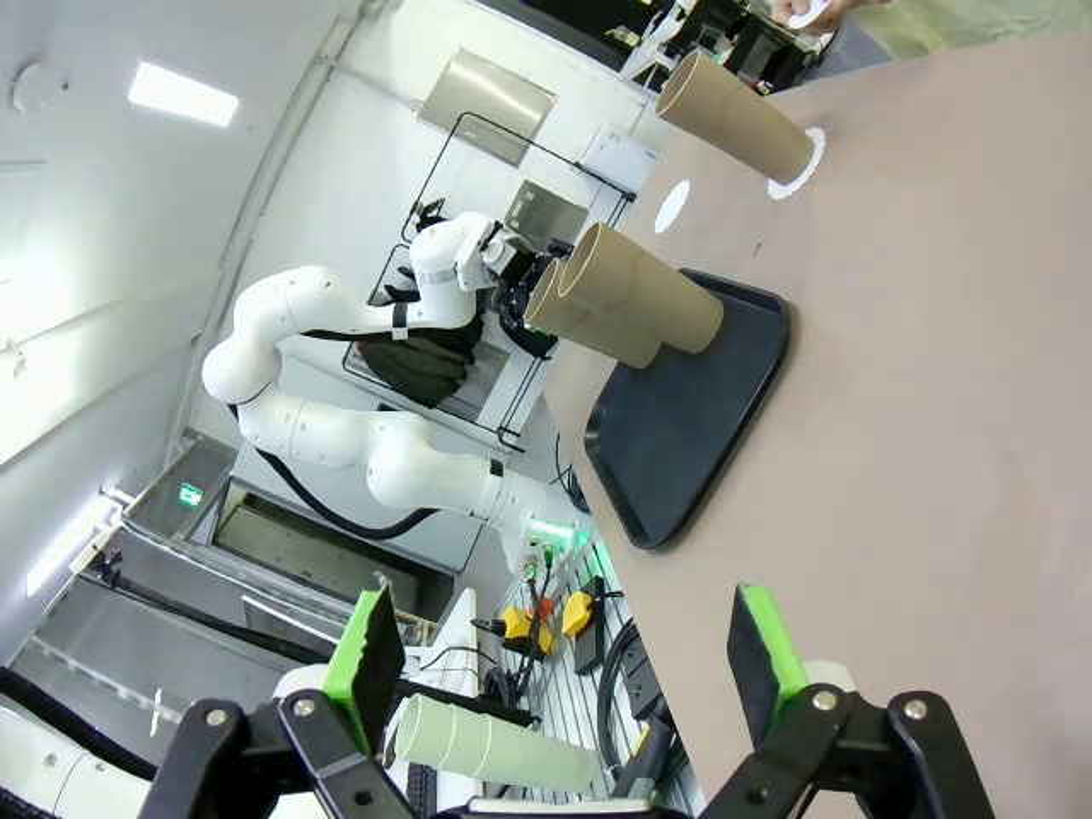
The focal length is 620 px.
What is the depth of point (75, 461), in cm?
278.5
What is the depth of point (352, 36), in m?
3.531
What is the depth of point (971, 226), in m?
0.328
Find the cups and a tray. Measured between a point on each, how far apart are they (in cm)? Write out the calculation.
Cups: at (640, 299), depth ≈ 58.5 cm
Tray: at (683, 412), depth ≈ 61.6 cm
Offset in the image plane ≈ 11.8 cm
Depth offset = 61.6 − 58.5 = 3.1 cm
Straight-line distance = √(offset in the image plane² + depth offset²) = √(11.8² + 3.1²) = 12.2 cm
